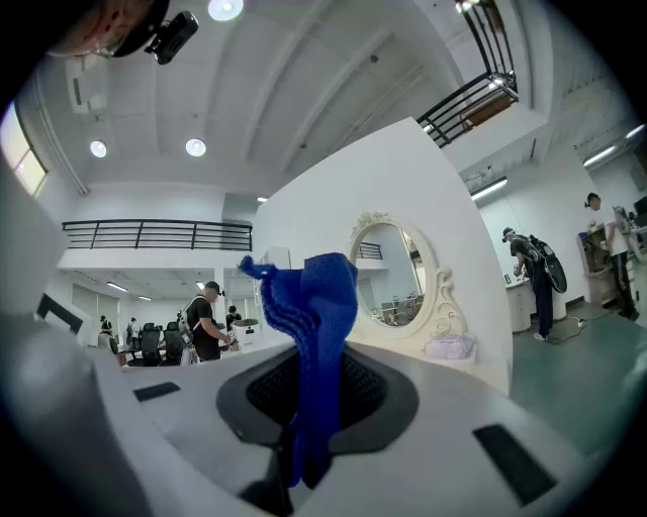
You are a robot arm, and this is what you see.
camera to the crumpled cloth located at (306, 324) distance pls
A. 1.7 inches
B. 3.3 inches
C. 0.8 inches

B

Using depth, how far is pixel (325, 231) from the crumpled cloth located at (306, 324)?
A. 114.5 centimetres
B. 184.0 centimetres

A

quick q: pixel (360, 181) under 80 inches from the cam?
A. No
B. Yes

B

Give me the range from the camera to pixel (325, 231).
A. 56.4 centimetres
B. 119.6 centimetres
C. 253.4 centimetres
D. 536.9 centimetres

B

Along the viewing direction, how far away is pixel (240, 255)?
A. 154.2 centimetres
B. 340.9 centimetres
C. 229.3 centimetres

B

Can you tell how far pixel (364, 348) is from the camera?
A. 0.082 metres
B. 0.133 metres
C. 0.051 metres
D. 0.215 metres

A

